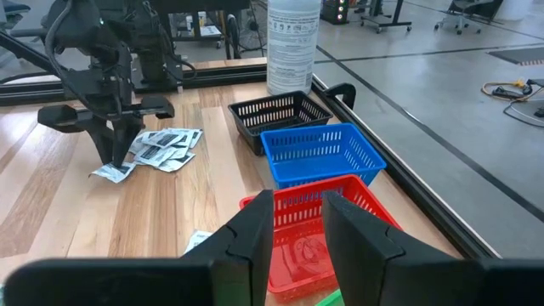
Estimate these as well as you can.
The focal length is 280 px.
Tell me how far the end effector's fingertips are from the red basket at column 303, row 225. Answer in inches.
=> about 9.9 inches
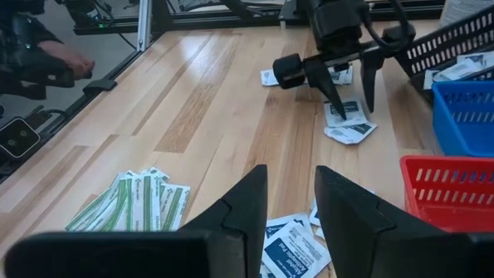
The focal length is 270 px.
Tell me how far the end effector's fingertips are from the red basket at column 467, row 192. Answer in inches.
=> about 8.3 inches
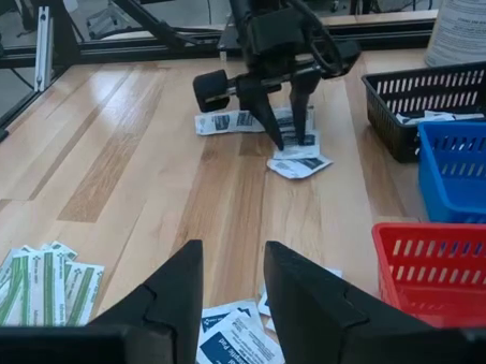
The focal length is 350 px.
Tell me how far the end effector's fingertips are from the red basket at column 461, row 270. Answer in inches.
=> about 8.4 inches
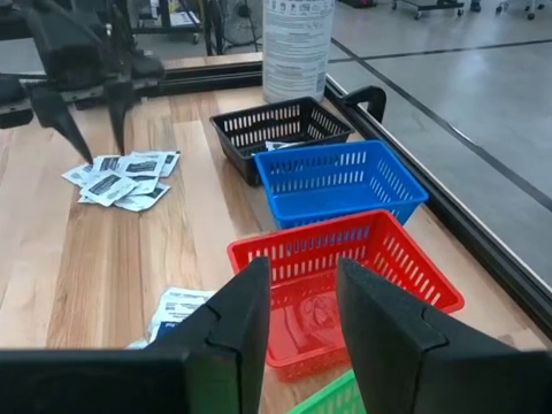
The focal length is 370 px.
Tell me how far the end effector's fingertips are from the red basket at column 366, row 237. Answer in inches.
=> about 10.0 inches
